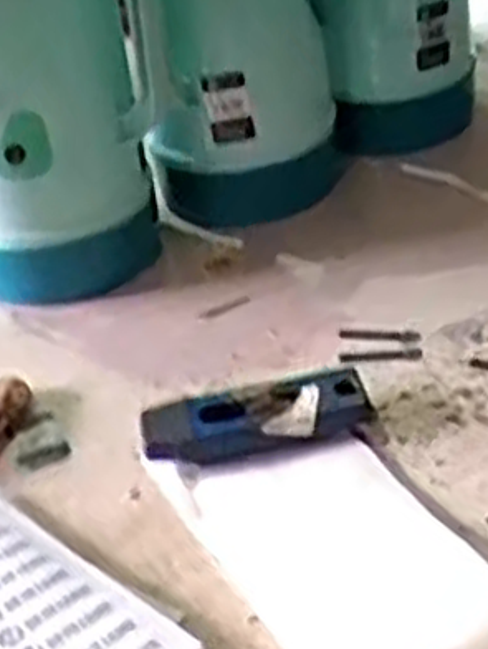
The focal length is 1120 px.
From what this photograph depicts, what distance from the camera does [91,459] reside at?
69.4cm

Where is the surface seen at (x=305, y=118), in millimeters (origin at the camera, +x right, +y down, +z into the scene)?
(54, -181, 982)

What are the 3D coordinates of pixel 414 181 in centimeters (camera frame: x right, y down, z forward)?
(15.3, -12.8, 100.2)

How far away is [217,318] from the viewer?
0.82m

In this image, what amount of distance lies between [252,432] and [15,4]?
13.85 inches

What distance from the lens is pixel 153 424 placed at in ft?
2.21

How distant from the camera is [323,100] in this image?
0.96 metres

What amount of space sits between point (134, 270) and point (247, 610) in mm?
396

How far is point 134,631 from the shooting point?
541mm

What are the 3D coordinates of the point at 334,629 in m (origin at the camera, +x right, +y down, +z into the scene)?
(0.044, 0.146, 0.541)

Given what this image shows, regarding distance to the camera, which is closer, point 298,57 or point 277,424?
point 277,424

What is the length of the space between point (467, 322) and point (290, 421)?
6.75 inches

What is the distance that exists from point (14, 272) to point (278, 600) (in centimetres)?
41.0

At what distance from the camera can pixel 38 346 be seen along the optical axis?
0.80 m

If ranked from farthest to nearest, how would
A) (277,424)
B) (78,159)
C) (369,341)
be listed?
1. (78,159)
2. (369,341)
3. (277,424)

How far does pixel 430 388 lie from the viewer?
2.321 ft

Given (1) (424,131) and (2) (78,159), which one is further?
(1) (424,131)

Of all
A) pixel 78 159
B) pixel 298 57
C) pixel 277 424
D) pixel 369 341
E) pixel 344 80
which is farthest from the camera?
pixel 344 80

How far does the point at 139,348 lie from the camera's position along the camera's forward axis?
2.612ft

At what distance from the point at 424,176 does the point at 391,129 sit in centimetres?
5.0

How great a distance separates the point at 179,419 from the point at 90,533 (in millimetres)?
85

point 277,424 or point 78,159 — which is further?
point 78,159

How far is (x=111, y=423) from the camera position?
72.3cm
